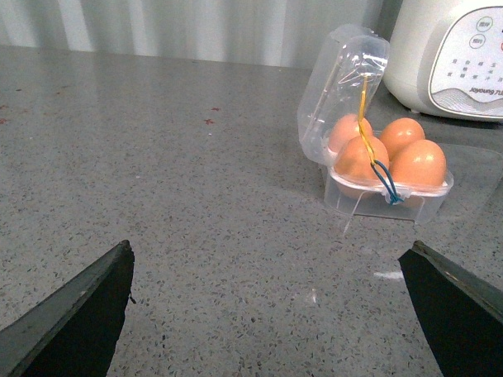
Distance from the claw tips to the egg at pixel (405, 131) is estimated at 0.249 m.
